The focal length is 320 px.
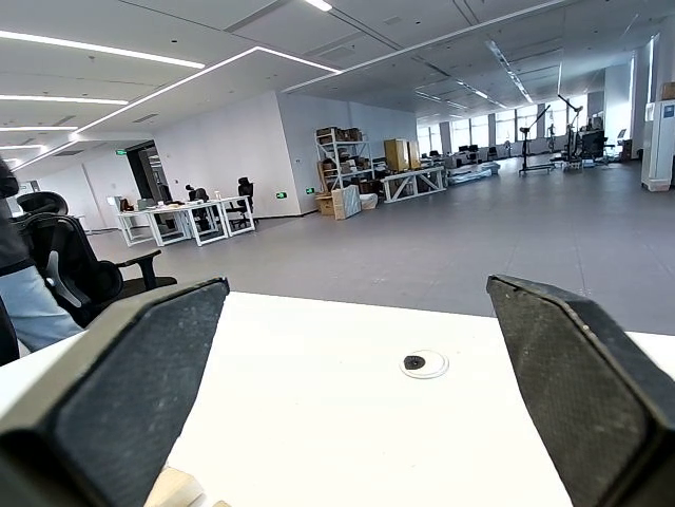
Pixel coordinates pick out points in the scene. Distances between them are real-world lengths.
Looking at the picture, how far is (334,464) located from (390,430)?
6.1 cm

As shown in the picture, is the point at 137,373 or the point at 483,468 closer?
the point at 137,373

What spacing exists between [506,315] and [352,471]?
0.25 metres

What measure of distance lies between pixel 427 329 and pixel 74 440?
1.486 feet

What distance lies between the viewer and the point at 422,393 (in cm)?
35.2

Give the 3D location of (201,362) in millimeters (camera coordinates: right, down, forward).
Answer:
(-39, 25, 84)

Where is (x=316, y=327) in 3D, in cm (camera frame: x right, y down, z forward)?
(-5.4, 9.9, 53.3)

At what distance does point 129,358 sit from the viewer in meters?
0.06

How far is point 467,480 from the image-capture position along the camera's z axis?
0.25 meters

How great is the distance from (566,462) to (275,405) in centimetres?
35.5

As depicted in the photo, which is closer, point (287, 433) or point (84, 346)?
point (84, 346)

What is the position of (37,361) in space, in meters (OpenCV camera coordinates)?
(-0.551, 0.164, 0.561)

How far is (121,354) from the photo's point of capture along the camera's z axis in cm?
6.2

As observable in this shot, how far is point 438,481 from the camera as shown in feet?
0.84

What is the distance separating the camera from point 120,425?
6.3 cm

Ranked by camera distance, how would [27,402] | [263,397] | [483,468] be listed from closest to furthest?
[27,402] → [483,468] → [263,397]

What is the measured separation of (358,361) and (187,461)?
0.21 m

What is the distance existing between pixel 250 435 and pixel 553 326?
1.134 ft

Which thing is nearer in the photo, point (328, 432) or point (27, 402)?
point (27, 402)

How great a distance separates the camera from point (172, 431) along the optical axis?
2.92 inches

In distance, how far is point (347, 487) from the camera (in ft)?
0.87

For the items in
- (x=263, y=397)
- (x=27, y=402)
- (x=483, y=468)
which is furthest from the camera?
(x=263, y=397)

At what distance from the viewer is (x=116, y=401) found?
0.203 ft
